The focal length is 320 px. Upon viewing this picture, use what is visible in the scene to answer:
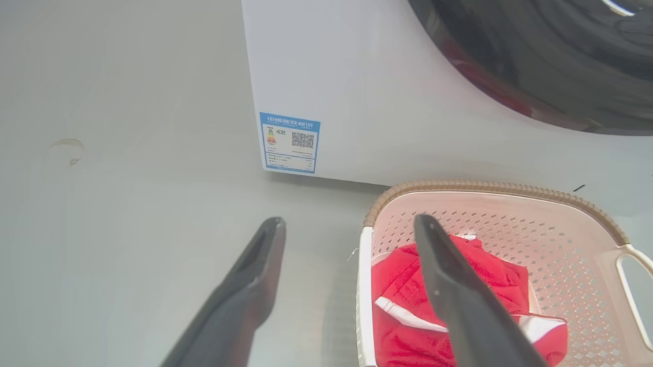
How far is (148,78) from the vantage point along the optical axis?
60.5 cm

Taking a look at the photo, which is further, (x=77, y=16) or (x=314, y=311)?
(x=77, y=16)

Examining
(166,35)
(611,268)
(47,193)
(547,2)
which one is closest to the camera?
(547,2)

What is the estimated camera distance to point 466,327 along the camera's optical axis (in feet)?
0.221

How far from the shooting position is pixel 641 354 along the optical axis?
27.8 cm

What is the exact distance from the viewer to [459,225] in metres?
0.397

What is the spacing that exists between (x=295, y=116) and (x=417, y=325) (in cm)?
27.0

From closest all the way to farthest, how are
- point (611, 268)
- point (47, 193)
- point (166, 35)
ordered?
1. point (611, 268)
2. point (47, 193)
3. point (166, 35)

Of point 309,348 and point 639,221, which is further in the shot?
point 639,221

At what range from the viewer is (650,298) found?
451mm

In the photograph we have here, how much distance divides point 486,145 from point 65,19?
2.681ft

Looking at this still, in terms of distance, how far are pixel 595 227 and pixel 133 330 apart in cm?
55.9

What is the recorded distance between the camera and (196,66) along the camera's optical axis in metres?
0.631

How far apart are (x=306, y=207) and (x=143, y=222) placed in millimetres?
223

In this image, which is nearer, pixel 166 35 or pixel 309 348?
pixel 309 348

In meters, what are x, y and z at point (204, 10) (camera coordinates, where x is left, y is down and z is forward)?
(0.258, -0.370, 0.730)

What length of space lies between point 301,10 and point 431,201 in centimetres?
22.7

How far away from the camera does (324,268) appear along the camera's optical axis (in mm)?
438

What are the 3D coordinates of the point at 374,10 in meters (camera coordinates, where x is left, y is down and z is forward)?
(-0.040, -0.139, 0.262)

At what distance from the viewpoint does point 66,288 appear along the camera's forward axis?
40.4 cm

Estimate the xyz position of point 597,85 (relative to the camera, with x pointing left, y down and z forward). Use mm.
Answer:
(-225, -82, 247)

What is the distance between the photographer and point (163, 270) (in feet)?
1.394

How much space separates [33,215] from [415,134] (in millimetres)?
514
